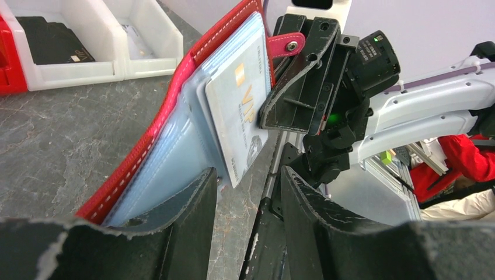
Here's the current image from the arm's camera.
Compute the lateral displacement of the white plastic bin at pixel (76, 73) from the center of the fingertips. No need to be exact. left by 9 inches
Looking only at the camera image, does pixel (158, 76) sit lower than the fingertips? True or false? false
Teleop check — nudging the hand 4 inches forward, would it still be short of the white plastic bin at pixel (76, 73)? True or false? true
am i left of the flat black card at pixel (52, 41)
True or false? false
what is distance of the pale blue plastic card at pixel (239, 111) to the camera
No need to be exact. around 6 inches
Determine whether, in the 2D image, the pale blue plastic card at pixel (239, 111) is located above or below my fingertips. above
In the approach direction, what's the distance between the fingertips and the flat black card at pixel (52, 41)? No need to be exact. around 11 inches
